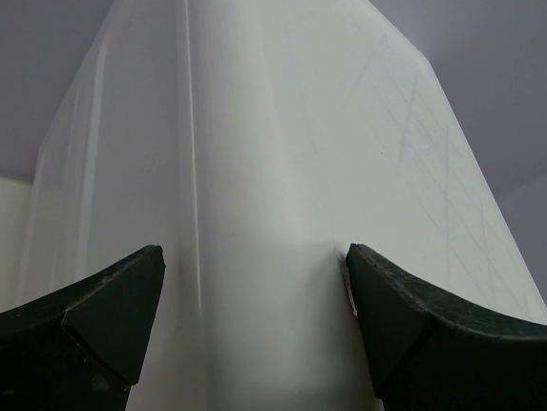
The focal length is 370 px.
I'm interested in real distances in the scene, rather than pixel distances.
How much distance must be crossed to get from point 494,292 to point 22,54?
46.2 cm

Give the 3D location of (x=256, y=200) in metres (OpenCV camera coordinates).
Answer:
(-0.006, -0.002, 0.126)

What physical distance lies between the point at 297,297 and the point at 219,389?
0.114ft

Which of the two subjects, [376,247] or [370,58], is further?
[370,58]

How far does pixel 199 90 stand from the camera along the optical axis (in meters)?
0.154

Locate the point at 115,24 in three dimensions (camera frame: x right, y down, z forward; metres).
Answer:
(-0.128, -0.147, 0.300)

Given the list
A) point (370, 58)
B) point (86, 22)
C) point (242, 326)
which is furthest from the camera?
point (86, 22)

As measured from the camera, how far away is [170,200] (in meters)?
0.155

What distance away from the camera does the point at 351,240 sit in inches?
5.88

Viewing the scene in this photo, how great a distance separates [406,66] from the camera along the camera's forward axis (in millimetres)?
340

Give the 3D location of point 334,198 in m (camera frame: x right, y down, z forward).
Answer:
(0.025, -0.003, 0.153)

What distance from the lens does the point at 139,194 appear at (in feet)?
0.598

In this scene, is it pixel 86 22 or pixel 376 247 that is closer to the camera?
pixel 376 247

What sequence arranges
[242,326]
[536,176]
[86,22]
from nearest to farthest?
[242,326] → [86,22] → [536,176]

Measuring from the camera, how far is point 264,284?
11.4 centimetres

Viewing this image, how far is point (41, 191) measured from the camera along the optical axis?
0.404 meters

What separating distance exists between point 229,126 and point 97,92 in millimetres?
204

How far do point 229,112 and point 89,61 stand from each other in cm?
28.2

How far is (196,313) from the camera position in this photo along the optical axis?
119mm

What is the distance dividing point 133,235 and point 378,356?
123mm

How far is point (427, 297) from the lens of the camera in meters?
0.089

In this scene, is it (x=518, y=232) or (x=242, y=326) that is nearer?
(x=242, y=326)

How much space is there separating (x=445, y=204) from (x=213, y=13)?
0.181 m
